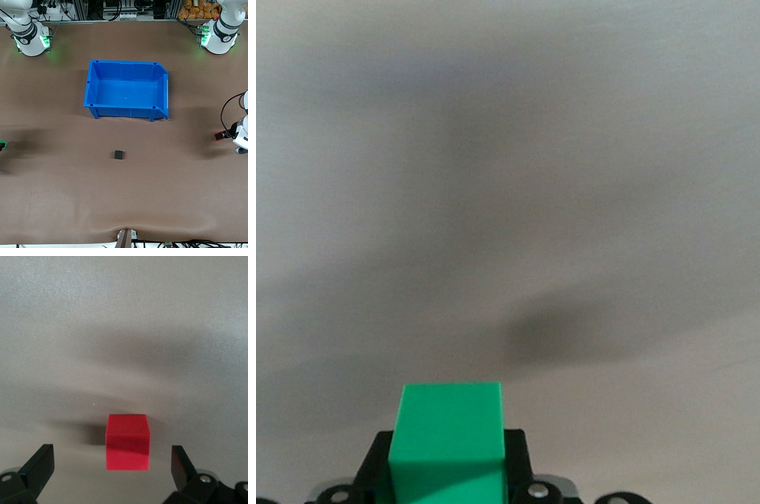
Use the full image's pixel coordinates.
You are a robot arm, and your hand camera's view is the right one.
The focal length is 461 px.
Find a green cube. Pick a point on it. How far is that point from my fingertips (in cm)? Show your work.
Where the fingertips would meet: at (450, 453), depth ≈ 16.4 cm
Green cube: at (448, 458), depth ≈ 13.5 cm
Ahead = object depth − fingertip depth = 13.5 − 16.4 = -2.9 cm
Right of the fingertips ≈ 0.1 cm
Down from the fingertips ≈ -0.9 cm
Distance = √(ahead² + right² + down²) = √((-2.9)² + 0.1² + (-0.9)²) = 3.0 cm
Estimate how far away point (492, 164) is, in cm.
17.2
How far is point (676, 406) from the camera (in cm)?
22.1
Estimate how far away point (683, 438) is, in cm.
23.0
